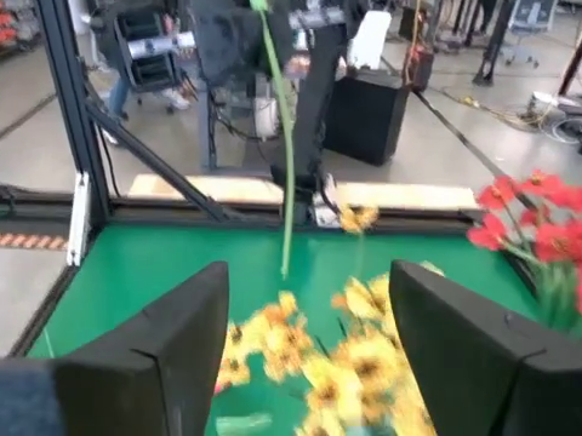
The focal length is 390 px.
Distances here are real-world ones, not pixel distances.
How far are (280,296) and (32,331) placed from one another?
0.35m

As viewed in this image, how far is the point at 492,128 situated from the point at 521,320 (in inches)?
161.10

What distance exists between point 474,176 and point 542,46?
3.73 metres

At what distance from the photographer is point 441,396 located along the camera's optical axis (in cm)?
8.2

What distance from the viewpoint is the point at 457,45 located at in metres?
5.27

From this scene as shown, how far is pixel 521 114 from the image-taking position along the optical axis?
3922 mm

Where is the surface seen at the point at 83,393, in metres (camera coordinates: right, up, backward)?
(-0.020, -0.017, -0.037)

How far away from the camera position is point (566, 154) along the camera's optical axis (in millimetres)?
3288

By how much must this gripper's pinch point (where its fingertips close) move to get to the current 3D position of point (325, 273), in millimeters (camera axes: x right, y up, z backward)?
(51, -72, -537)

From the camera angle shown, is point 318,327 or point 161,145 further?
point 161,145

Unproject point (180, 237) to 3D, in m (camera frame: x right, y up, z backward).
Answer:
(-0.200, -0.036, -0.695)

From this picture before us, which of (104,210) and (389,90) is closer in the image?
(104,210)

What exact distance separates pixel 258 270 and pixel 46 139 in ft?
9.85

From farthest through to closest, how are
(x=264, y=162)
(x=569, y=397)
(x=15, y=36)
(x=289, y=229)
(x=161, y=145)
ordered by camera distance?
(x=15, y=36), (x=161, y=145), (x=264, y=162), (x=289, y=229), (x=569, y=397)

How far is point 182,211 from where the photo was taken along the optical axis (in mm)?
741

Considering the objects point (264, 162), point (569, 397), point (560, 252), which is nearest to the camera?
point (569, 397)

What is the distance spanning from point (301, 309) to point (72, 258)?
383 mm

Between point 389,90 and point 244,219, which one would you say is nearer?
point 244,219

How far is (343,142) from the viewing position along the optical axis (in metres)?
2.89

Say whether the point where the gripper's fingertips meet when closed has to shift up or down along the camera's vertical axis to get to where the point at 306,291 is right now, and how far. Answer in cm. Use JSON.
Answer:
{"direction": "down", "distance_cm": 9.5}

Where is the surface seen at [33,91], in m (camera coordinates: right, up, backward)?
(-2.557, 1.257, -3.705)

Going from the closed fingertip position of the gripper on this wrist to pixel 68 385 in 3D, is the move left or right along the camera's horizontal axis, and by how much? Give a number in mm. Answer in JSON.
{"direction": "left", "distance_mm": 24}

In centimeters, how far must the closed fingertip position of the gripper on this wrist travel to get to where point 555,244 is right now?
25.6

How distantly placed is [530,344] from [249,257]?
61.2 cm

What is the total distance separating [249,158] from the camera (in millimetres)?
2477

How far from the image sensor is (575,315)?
1.055 ft

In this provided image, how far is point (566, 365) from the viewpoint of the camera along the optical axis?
5.8cm
